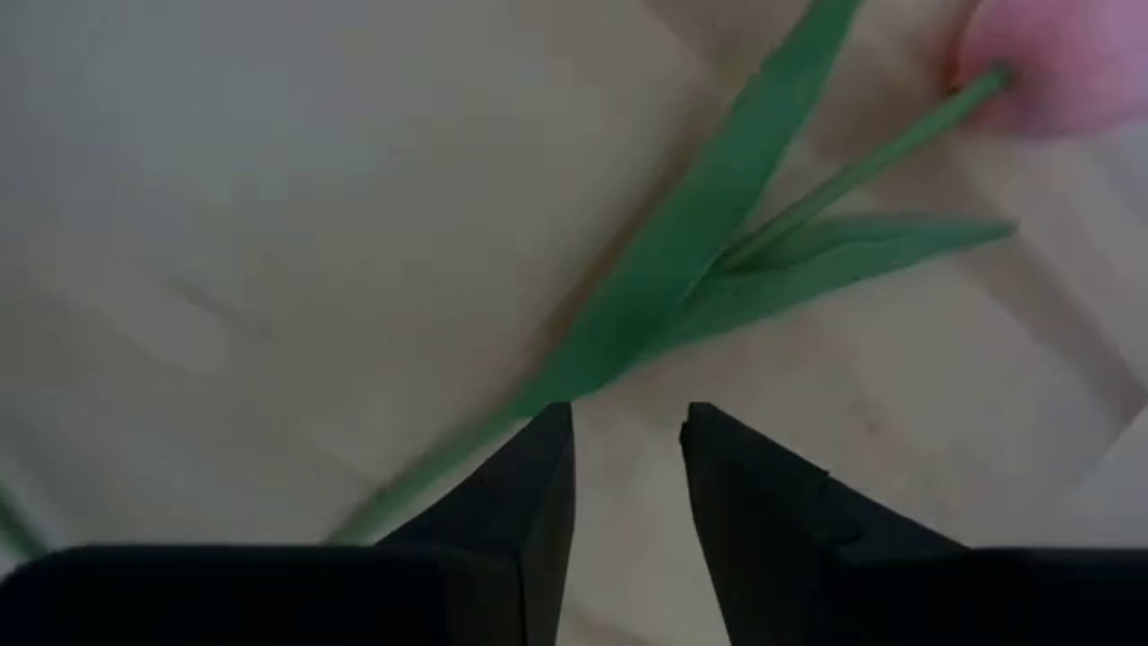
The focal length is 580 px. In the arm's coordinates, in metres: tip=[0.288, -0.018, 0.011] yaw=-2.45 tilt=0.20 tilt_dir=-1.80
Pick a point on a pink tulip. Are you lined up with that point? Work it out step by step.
Pink tulip: pixel (1062, 81)
Where the gripper would land: (613, 388)
Error right in the picture ~ 0.084 m
Error up in the picture ~ 0.063 m
Picture right, in the arm's axes = (cos(yaw), sin(yaw)) = (cos(-2.45), sin(-2.45)) = (-0.770, -0.638)
Picture up, in the arm's axes = (-sin(yaw), cos(yaw)) = (0.638, -0.770)
Move = error right * picture right + error up * picture up = 0.084 * (-0.770, -0.638) + 0.063 * (0.638, -0.770) = (-0.024, -0.102) m
New position = tip + move = (0.288, -0.018) + (-0.024, -0.102) = (0.264, -0.120) m
Distance to move = sqrt((-0.024)**2 + (-0.102)**2) = 0.105 m
Lined up (within 0.02 m)? 0.105 >= 0.02, so no
